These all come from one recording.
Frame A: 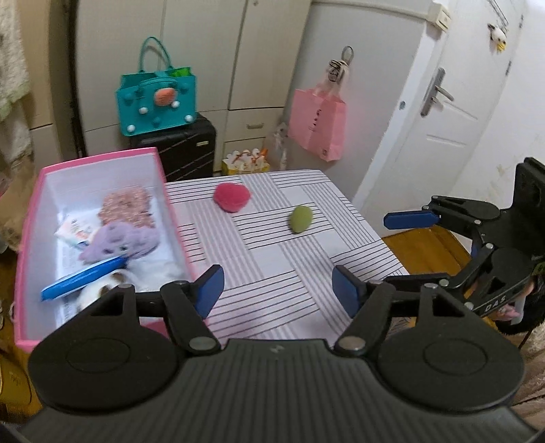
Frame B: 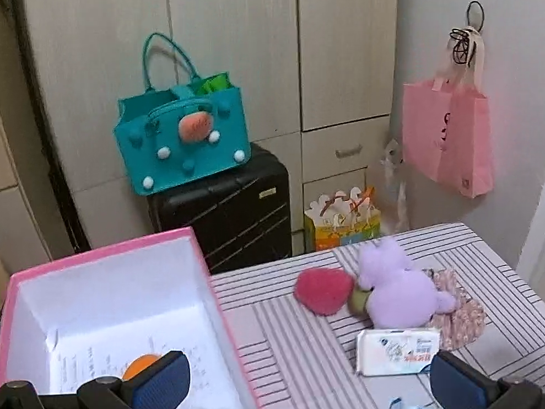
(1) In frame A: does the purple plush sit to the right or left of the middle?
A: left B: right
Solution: A
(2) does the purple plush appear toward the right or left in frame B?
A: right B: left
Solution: A
